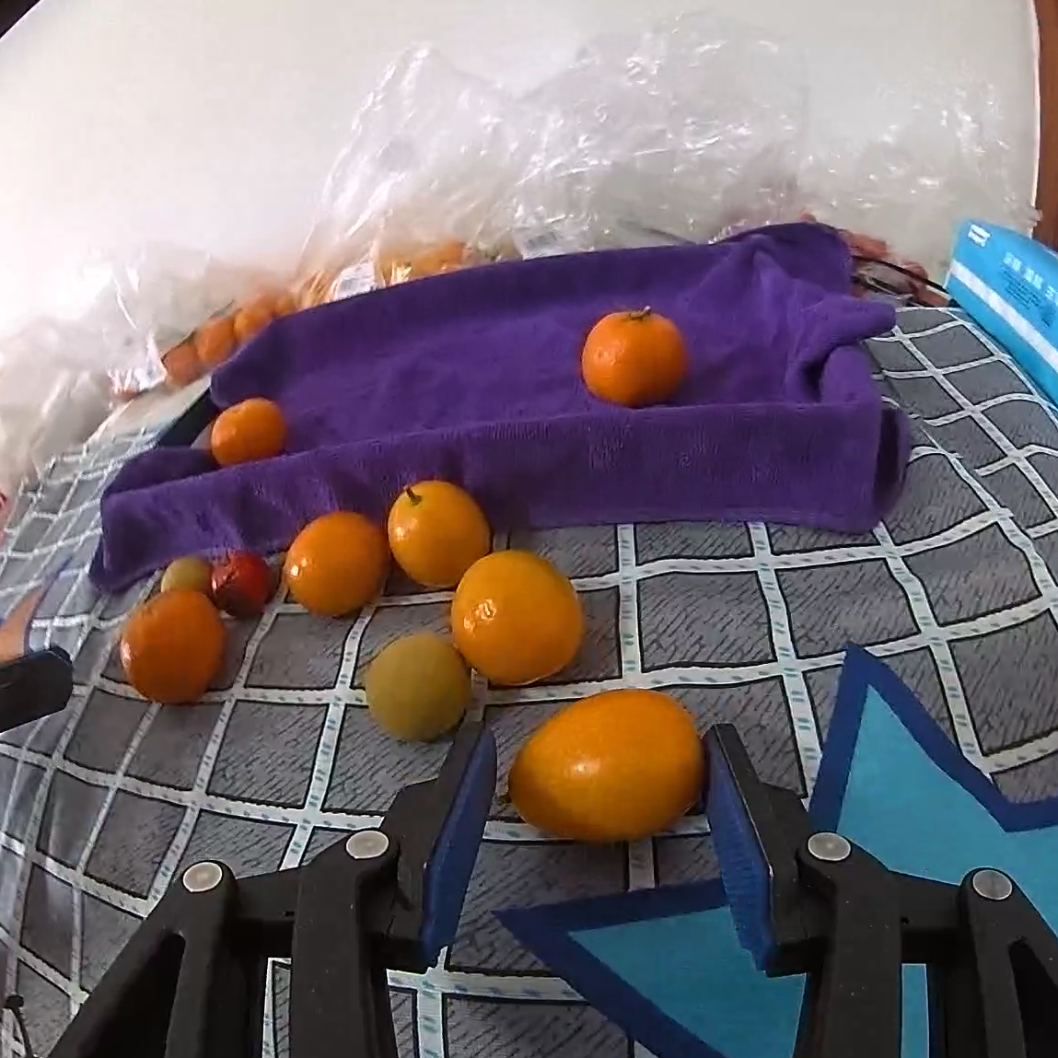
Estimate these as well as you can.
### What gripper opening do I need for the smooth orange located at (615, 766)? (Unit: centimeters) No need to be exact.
4cm

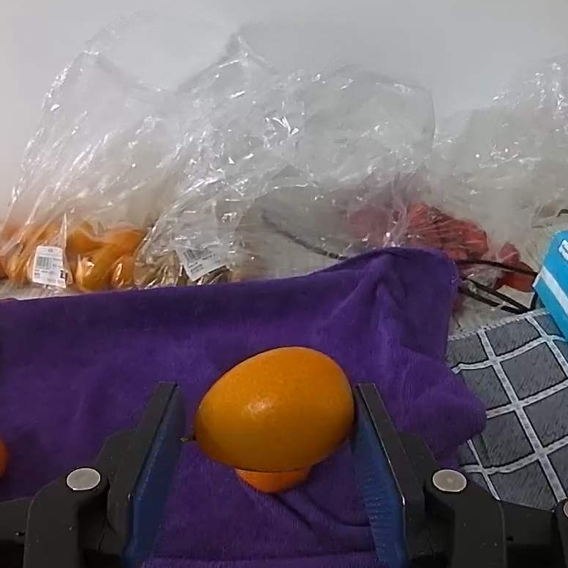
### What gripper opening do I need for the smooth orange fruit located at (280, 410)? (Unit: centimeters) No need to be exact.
4cm

